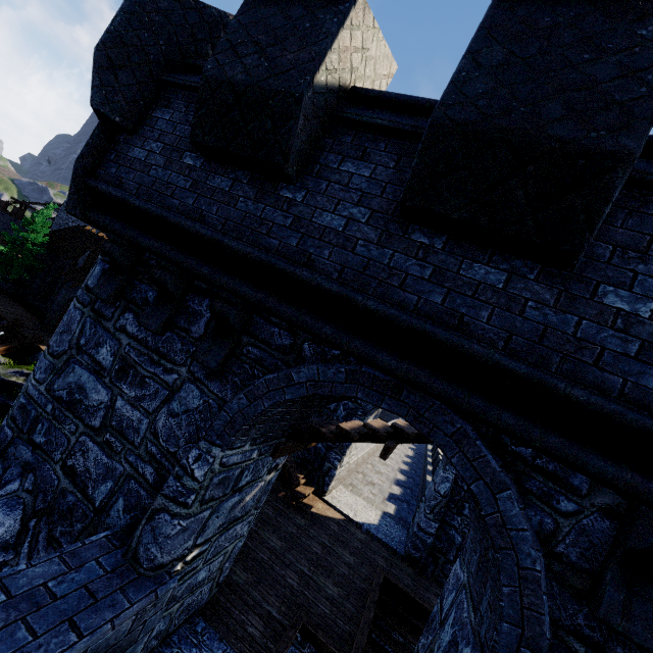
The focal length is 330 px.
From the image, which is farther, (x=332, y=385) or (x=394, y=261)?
(x=332, y=385)

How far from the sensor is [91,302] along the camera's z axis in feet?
15.1

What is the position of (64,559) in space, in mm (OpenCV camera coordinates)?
(-2444, 2177, 3049)

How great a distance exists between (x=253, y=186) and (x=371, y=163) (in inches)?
51.1

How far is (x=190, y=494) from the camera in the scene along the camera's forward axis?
334cm

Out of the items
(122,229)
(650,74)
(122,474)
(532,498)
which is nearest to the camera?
(650,74)

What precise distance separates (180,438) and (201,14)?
557cm

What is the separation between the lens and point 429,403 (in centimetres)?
293

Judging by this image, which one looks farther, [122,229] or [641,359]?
[122,229]

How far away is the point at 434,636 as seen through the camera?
3838 millimetres

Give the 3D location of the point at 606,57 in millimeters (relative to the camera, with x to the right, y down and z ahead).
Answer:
(1905, -1829, 2221)

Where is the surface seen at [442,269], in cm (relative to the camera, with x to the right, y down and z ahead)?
(98, -48, 276)

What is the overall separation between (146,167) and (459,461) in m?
4.85

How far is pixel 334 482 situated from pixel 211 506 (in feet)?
26.4

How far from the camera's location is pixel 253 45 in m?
3.29

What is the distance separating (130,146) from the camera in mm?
4340

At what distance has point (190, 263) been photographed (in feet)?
12.0

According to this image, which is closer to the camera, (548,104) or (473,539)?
(548,104)

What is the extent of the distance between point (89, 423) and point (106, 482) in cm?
78

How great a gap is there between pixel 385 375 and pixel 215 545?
341 centimetres

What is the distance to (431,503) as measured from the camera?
31.6 feet

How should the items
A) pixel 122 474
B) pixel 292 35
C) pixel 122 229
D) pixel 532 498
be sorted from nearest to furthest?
1. pixel 532 498
2. pixel 292 35
3. pixel 122 474
4. pixel 122 229

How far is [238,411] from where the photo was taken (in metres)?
3.47
